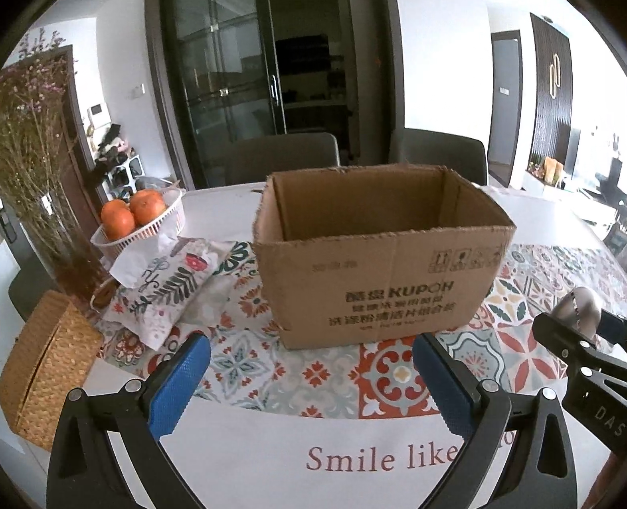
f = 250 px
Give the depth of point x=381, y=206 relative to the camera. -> Somewhere near 30.6 cm.
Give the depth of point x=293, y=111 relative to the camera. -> Somewhere near 279.9 cm.
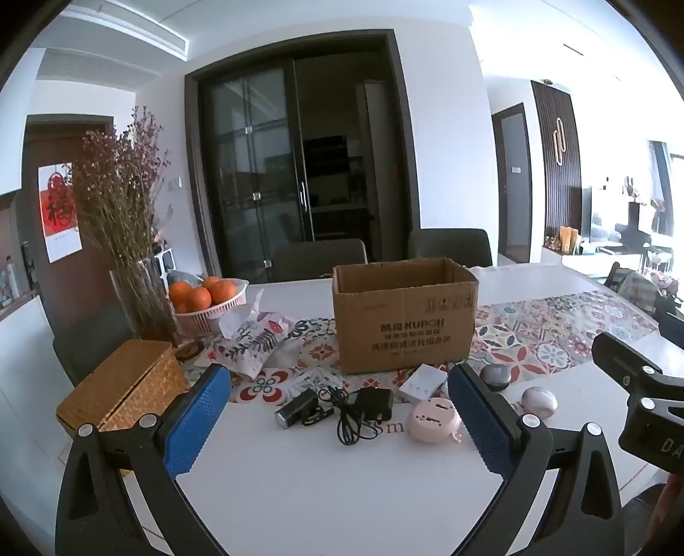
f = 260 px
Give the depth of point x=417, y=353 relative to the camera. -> Somewhere near 41.6 cm.
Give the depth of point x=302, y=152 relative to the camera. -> Somewhere near 157.2 cm.
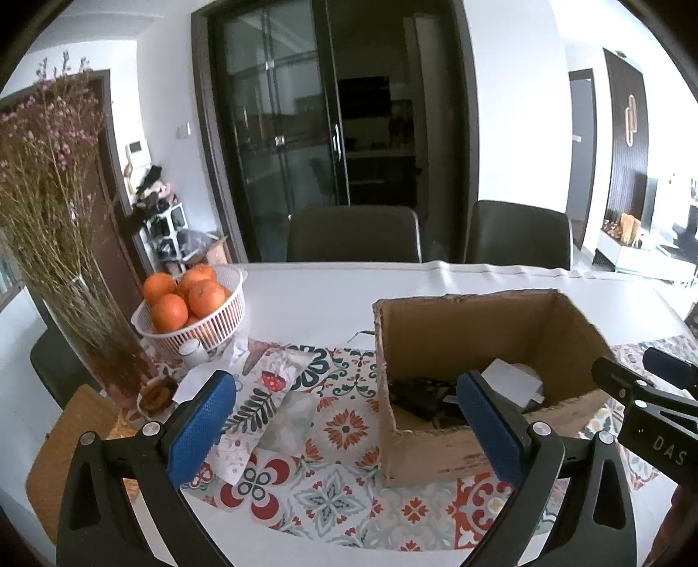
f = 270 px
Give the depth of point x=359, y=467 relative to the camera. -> Somewhere near 26.3 cm.
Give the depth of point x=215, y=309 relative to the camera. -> Somewhere near 42.1 cm.
